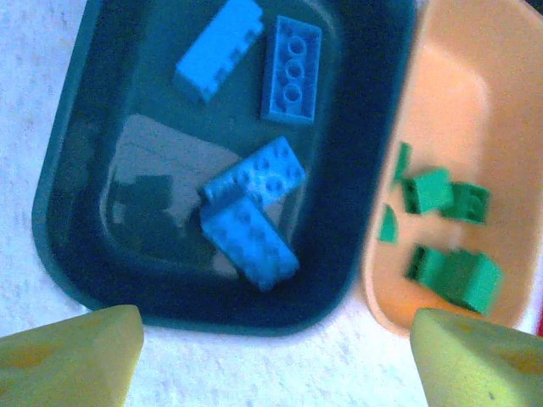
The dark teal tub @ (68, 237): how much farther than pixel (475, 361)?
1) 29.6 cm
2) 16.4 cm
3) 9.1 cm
3
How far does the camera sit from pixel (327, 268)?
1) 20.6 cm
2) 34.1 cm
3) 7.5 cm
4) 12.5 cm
1
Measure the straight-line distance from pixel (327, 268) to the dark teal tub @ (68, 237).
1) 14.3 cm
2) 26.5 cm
1
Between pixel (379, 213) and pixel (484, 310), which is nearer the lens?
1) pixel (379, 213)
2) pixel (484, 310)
1
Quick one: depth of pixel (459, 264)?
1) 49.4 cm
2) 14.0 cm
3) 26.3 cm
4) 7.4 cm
3
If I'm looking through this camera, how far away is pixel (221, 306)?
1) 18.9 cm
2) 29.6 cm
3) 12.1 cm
1
